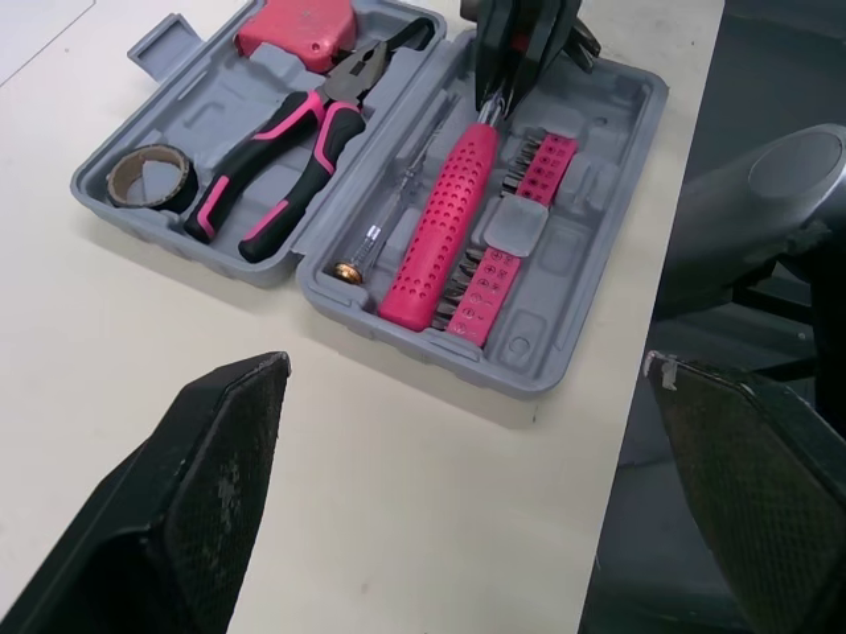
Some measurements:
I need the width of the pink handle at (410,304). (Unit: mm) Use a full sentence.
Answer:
For the pink handle at (410,304), the width is 21 mm.
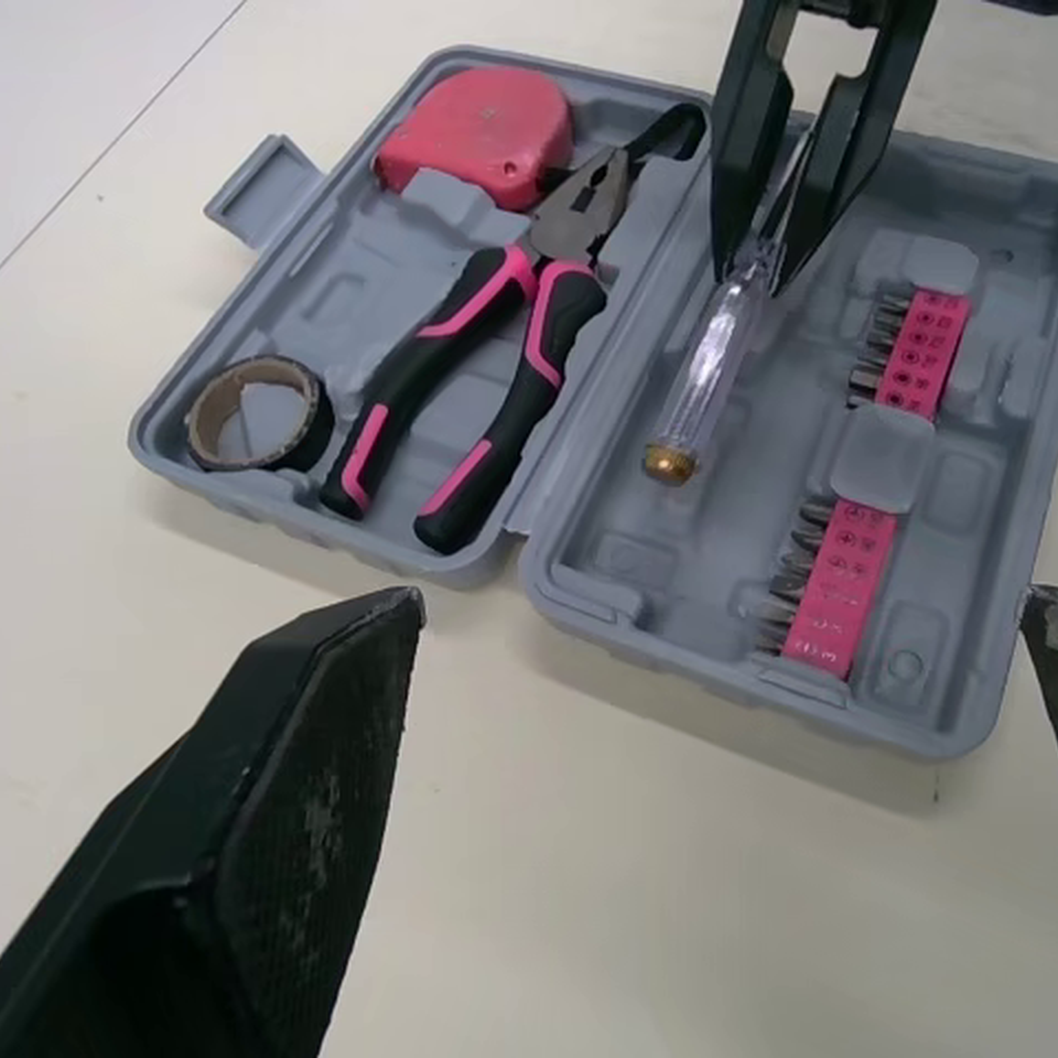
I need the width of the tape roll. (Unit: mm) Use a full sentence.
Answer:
For the tape roll, the width is 40 mm.
